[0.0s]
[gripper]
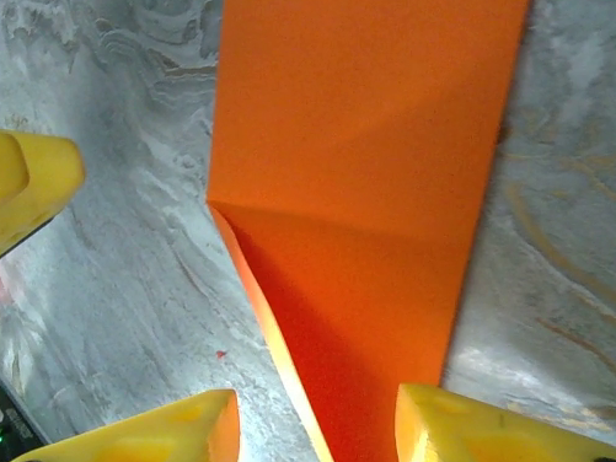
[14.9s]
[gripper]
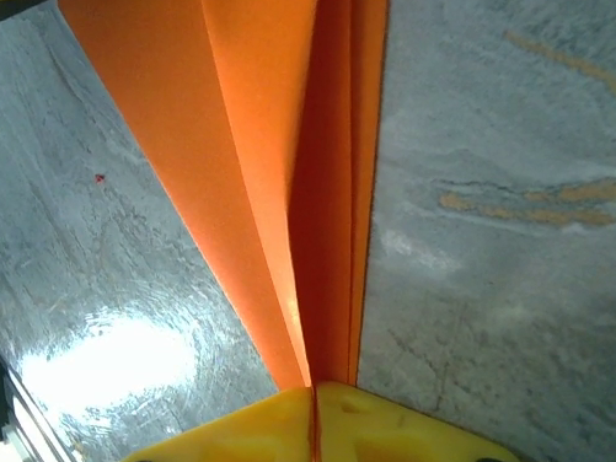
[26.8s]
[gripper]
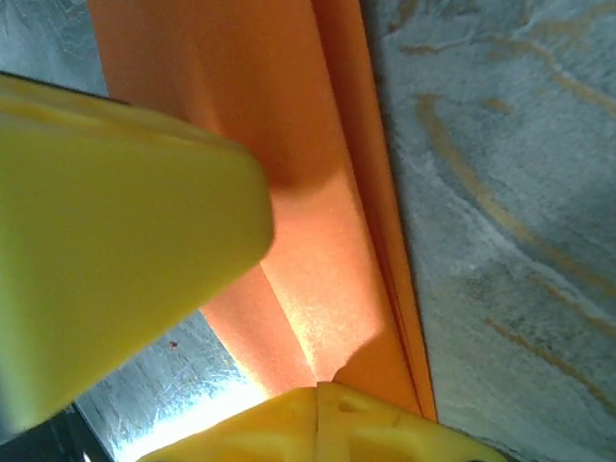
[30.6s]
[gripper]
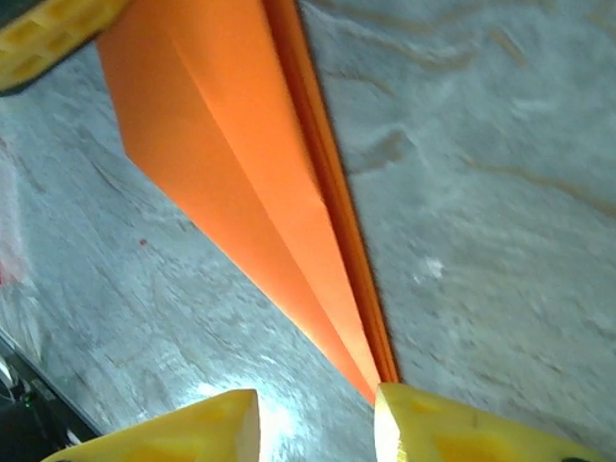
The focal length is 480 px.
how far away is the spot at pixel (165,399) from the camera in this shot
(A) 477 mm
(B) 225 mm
B

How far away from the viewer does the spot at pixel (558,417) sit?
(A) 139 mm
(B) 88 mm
B

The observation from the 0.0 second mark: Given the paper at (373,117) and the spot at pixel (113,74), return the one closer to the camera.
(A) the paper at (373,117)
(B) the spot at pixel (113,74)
A

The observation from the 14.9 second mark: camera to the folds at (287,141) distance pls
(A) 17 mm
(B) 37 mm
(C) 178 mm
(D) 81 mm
D

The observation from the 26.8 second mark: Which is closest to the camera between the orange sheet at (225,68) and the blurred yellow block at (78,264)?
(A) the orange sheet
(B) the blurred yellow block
B

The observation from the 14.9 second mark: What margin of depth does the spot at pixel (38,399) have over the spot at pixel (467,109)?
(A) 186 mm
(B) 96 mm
A

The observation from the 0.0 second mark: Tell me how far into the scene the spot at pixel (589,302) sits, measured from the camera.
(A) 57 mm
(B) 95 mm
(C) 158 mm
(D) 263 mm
B

